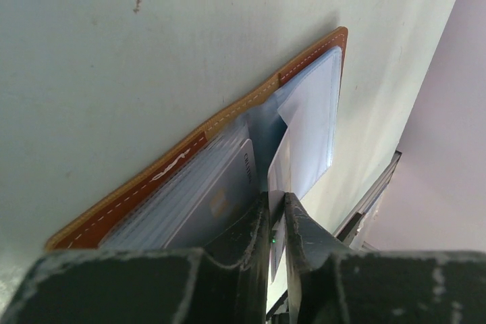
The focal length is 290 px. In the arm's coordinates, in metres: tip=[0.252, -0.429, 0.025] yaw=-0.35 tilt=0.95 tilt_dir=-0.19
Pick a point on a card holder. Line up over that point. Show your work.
Card holder: at (82, 235)
Going straight down, the gripper lands at: (254, 185)
Offset right in the picture ~ -0.073 m
Offset up in the picture ~ 0.043 m, ignoring height (the point only appears below the landing spot because of the viewpoint)
Picture right, in the arm's axes = (cos(yaw), sin(yaw)) = (cos(-0.35), sin(-0.35)) = (0.939, -0.343)
Picture up, in the arm's axes = (-sin(yaw), cos(yaw)) = (0.343, 0.939)
Move = offset right * picture right + offset up * picture up = -0.073 * (0.939, -0.343) + 0.043 * (0.343, 0.939) = (-0.054, 0.065) m
New position = tip + move = (0.252, -0.429) + (-0.054, 0.065) = (0.198, -0.364) m
Length of the move = sqrt((-0.054)**2 + 0.065**2) = 0.085 m
Lined up before the move (within 0.02 m)? 0.085 >= 0.02, so no
